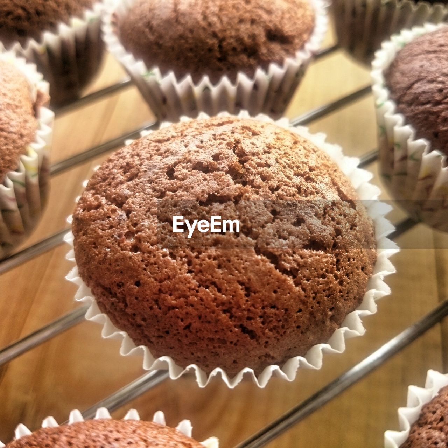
### How wide is the muffin in white paper case at (314, 352), for grasping purposes?
Options: 124 mm | 32 mm | 63 mm
63 mm

### How far off is the muffin in white paper case at (314, 352) from whoever took this picture?
Options: 148 mm | 62 mm | 96 mm
148 mm

